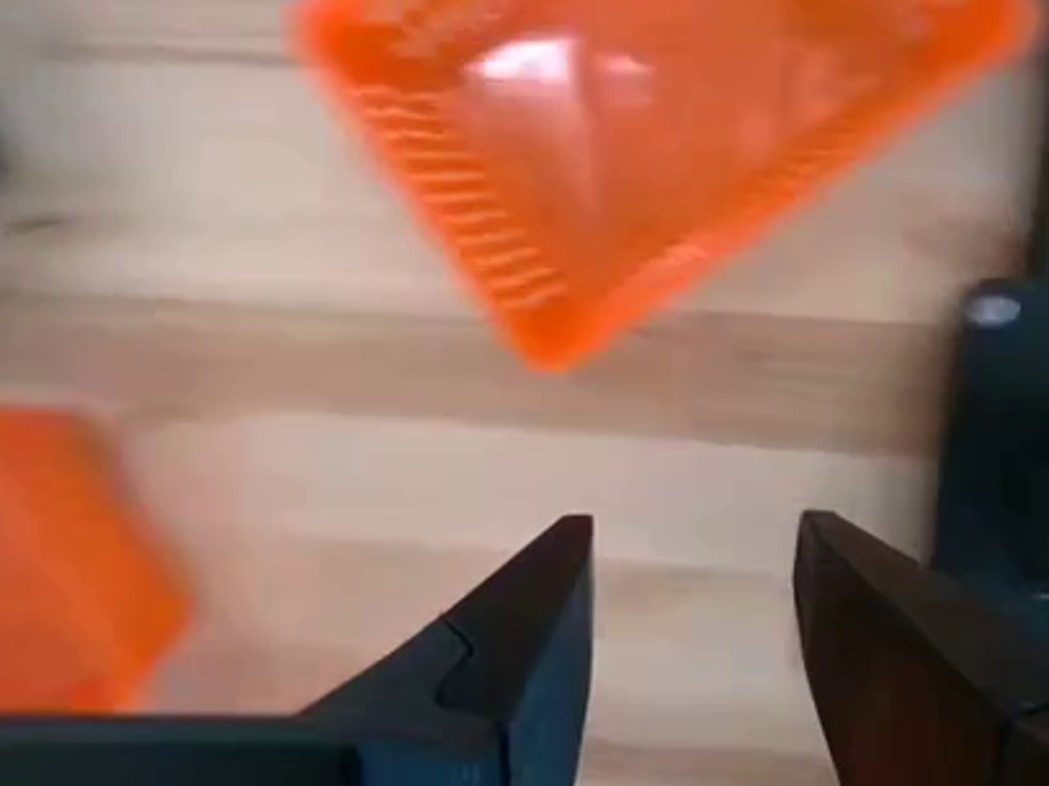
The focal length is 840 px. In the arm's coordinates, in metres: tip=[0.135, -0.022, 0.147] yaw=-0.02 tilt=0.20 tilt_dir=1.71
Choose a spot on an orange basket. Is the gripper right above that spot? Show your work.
Orange basket: at (612, 91)
Spot straight below the gripper: (673, 382)
Offset right in the picture ~ -0.020 m
Offset up in the picture ~ 0.090 m
Picture right, in the arm's axes = (cos(yaw), sin(yaw)) = (cos(-0.02), sin(-0.02)) = (1.000, -0.020)
Picture up, in the arm's axes = (-sin(yaw), cos(yaw)) = (0.020, 1.000)
Move = offset right * picture right + offset up * picture up = -0.020 * (1.000, -0.020) + 0.090 * (0.020, 1.000) = (-0.018, 0.090) m
Goal = tip + move = (0.135, -0.022) + (-0.018, 0.090) = (0.117, 0.068) m
Distance to move = sqrt((-0.018)**2 + 0.090**2) = 0.092 m
Lined up (within 0.02 m)? 0.092 >= 0.02, so no
